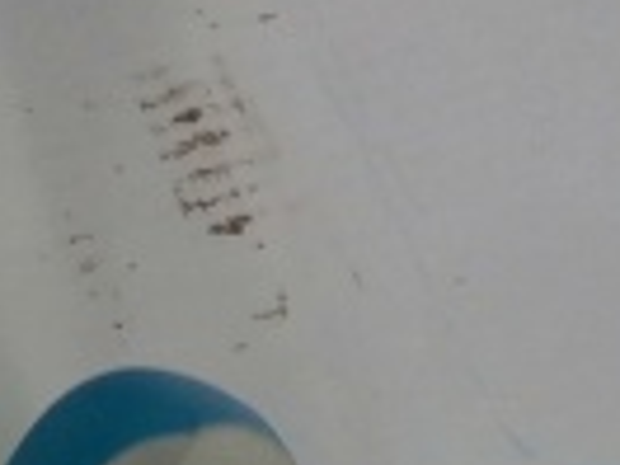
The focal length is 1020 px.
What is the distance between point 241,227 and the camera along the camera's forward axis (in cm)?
36.5

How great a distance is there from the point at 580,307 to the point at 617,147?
0.08 m

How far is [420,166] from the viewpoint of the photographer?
401mm

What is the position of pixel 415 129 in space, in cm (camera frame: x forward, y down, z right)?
(40.8, -4.0, 3.9)

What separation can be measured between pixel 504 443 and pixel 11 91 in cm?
20.6

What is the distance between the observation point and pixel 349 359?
358 mm

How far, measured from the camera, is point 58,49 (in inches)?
14.51

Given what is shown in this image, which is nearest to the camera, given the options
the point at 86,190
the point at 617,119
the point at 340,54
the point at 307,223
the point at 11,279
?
the point at 11,279

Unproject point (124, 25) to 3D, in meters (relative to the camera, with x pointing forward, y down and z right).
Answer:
(0.383, -0.079, -0.071)

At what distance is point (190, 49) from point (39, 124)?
69 millimetres

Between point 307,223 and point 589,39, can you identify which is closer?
point 307,223

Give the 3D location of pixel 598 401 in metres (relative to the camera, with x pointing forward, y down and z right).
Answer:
(0.383, 0.056, 0.095)

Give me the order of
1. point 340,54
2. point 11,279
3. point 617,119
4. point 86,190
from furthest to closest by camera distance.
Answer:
1. point 617,119
2. point 340,54
3. point 86,190
4. point 11,279

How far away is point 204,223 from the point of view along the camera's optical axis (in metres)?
0.36

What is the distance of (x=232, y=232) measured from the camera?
36.2cm

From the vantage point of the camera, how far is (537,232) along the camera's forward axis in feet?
1.33

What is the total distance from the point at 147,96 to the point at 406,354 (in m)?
0.13

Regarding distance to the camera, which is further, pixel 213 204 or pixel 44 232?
pixel 213 204

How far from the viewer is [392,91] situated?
16.24 inches

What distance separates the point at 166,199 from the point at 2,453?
0.342 ft

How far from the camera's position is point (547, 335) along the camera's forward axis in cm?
38.8

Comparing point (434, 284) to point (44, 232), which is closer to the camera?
point (44, 232)
